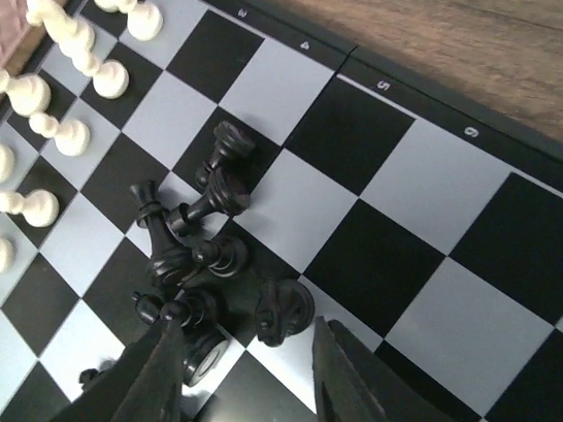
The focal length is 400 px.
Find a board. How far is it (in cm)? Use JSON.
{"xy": [418, 208], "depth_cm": 12.5}
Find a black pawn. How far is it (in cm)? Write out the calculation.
Location: (225, 196)
Edges: (180, 236), (240, 181)
Span in the image = √((240 − 180)² + (236 − 181)²) = 81 px
True span ≈ 2.9 cm
Depth = focal length × true span / span in the image = 400 × 2.9 / 81 = 14.3 cm
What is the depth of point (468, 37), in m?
0.14
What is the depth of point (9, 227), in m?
0.18
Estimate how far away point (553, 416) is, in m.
0.10
